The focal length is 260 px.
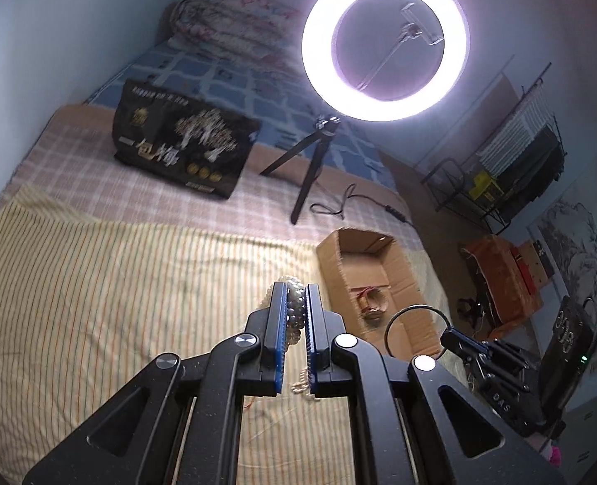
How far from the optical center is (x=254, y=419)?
25.3 centimetres

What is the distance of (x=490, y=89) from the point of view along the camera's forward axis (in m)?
1.440

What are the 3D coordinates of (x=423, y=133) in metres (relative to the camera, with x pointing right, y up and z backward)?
(1.082, 0.920, -1.869)

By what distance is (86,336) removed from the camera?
0.202m

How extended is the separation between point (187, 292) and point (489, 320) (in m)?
1.915

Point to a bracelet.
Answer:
[371, 306]

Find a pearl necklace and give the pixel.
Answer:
(296,310)

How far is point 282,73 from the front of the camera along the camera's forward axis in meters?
0.940

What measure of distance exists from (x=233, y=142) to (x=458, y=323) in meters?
1.397

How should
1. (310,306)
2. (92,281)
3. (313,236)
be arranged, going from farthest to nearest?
(313,236)
(92,281)
(310,306)

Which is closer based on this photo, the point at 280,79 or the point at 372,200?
the point at 372,200

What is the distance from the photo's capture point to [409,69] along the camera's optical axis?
297 mm

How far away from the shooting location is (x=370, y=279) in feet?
1.577

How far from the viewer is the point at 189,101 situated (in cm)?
30.5

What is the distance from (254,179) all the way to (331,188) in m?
0.203

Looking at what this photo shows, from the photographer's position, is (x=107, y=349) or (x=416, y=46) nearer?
(x=107, y=349)

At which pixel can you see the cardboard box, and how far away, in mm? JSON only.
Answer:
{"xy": [370, 271], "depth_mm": 493}

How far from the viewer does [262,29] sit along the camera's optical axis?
2.448 feet

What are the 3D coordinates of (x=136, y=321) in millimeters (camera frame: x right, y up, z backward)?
(-190, -96, -248)

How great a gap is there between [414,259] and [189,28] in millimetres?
1126

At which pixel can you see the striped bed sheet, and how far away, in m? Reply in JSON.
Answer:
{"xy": [107, 296], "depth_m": 0.242}
